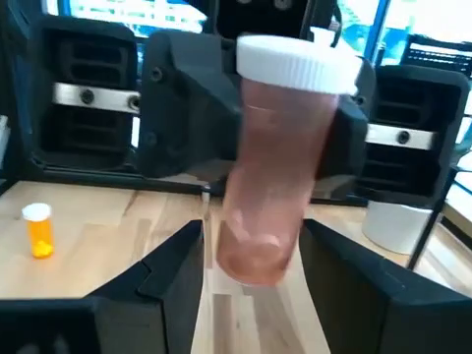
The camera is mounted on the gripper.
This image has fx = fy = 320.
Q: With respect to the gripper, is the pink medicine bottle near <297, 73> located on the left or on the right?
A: Right
